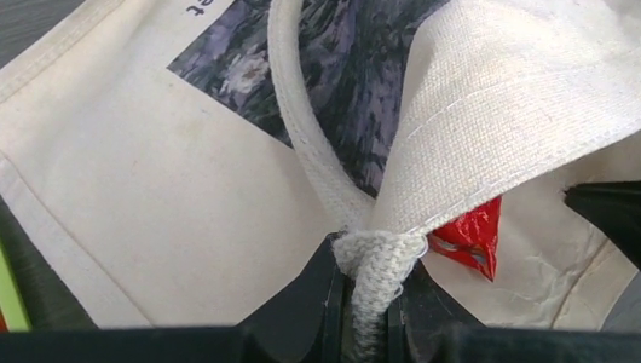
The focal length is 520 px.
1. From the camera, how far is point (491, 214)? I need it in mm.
324
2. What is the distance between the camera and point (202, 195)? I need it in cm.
26.5
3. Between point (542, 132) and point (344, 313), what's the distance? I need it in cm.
5.8
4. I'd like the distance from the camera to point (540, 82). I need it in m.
0.120
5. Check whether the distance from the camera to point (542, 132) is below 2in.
No.
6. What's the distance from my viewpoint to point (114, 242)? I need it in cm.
26.9
